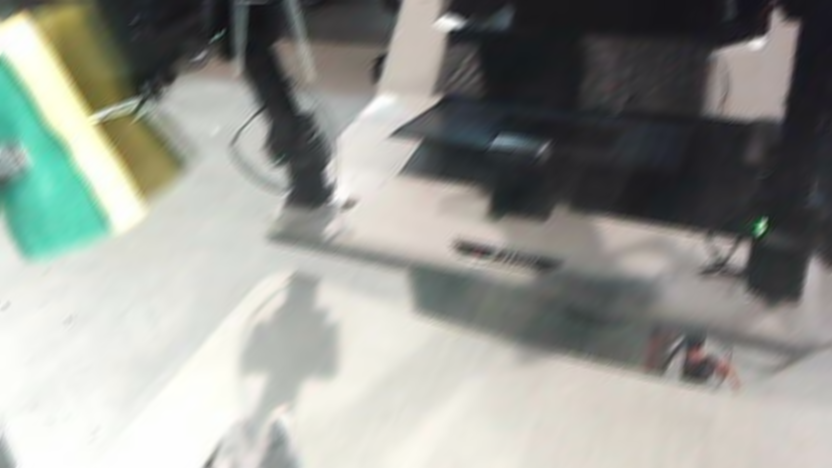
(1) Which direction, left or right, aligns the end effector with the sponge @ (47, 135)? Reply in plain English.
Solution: Confirmed: left.
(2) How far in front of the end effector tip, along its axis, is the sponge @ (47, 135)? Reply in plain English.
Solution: Approx. 24.4 cm.
